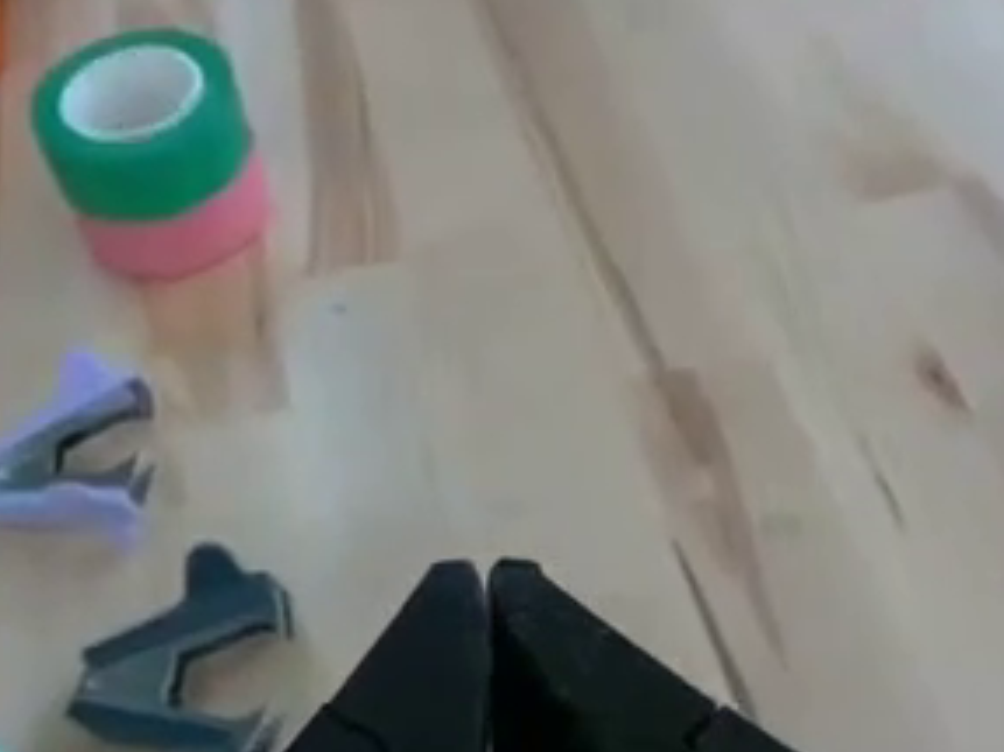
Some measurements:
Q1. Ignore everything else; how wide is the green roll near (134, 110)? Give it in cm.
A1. Measured across, the green roll near (134, 110) comes to 5.8 centimeters.

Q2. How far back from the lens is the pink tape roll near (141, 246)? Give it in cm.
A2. From where the picture was taken, the pink tape roll near (141, 246) is about 34.6 centimeters away.

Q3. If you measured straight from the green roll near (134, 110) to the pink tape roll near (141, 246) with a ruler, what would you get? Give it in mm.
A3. Taking depth into account, the green roll near (134, 110) and the pink tape roll near (141, 246) are 40 millimeters apart.

